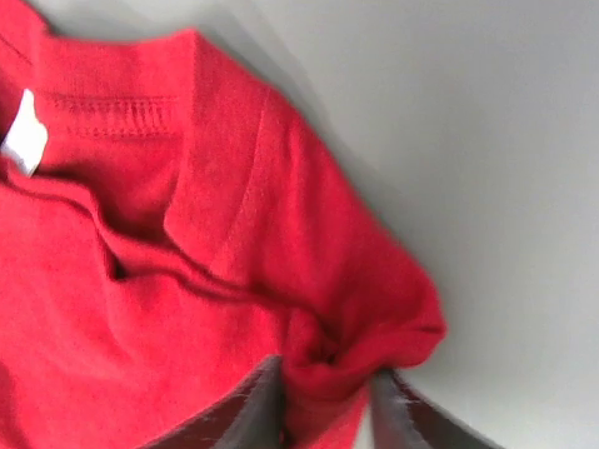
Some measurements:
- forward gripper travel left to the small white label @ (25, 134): 60 mm
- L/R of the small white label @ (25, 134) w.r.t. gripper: Left
